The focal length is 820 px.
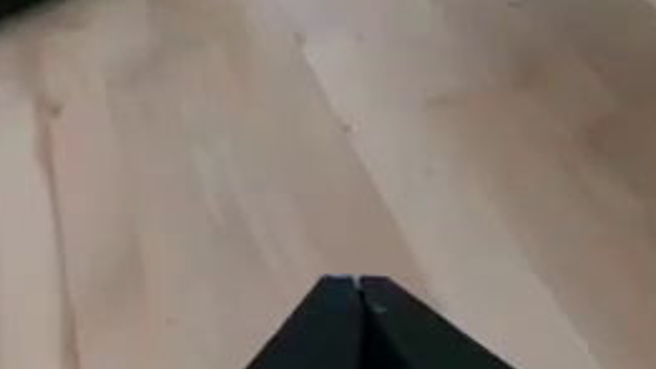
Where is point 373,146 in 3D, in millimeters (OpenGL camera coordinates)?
(25, 22, -479)

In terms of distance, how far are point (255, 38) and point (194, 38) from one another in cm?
5.2

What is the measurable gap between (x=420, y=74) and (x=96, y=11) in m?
0.309

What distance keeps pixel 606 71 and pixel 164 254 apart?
27.4 cm

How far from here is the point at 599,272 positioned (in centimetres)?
38.8

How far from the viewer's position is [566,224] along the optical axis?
40.9 centimetres

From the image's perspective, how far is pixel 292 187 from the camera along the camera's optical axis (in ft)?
1.561

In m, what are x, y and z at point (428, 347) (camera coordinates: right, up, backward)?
(0.010, -0.016, -0.083)

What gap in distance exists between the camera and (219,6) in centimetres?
62.2

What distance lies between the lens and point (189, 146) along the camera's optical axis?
52.5 centimetres

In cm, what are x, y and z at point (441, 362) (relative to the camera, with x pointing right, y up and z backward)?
(1.1, -1.7, -7.9)

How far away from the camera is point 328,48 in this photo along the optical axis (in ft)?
1.808

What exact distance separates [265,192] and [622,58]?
218mm

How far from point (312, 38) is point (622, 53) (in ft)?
0.661

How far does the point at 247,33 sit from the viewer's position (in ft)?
1.930

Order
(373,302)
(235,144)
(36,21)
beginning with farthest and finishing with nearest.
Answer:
1. (36,21)
2. (235,144)
3. (373,302)

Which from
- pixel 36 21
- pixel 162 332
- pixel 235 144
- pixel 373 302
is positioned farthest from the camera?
pixel 36 21

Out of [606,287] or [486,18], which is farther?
[486,18]

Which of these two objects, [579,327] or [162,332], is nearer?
[579,327]

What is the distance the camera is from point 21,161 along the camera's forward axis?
1.852 feet

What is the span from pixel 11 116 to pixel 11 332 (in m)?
0.208

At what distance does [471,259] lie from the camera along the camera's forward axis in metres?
0.411

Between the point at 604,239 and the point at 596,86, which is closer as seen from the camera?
the point at 604,239
